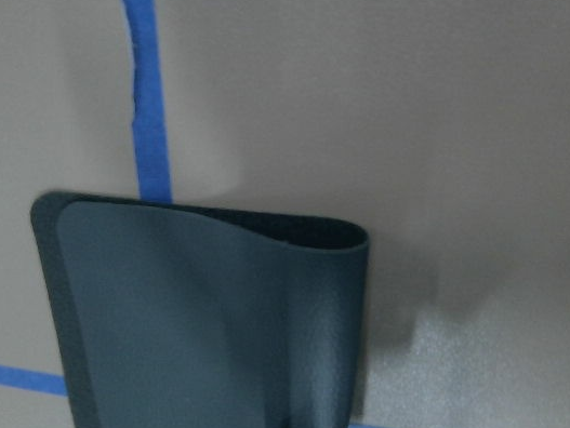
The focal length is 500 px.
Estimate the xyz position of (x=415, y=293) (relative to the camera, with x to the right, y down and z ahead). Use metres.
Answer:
(0.037, 0.022, 0.142)

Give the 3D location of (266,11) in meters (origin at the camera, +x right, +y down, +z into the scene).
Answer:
(-0.004, -0.048, 0.117)

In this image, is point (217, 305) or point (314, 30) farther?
point (217, 305)

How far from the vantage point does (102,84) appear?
0.13 meters

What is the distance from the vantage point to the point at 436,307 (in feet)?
0.47

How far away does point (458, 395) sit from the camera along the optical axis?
15.5cm

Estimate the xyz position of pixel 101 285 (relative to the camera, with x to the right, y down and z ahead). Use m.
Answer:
(-0.059, 0.023, 0.158)

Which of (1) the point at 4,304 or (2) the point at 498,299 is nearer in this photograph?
(2) the point at 498,299

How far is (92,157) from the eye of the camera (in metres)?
0.14

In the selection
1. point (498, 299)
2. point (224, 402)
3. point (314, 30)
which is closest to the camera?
point (314, 30)

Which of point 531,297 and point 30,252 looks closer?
point 531,297

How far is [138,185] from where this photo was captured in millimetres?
145

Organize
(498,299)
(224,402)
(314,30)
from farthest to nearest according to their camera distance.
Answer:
1. (224,402)
2. (498,299)
3. (314,30)

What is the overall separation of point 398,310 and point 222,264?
0.172 feet

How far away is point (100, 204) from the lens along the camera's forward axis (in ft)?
0.48

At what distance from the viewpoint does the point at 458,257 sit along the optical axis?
0.444ft

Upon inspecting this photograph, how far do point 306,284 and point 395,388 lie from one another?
5.2 centimetres

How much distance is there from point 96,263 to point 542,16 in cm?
13.7

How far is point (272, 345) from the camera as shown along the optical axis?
0.14 meters

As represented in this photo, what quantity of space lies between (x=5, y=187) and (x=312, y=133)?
0.10 metres

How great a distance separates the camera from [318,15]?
11.6 cm

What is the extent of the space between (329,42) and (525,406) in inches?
4.73

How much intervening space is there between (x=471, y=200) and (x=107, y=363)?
12.9 centimetres
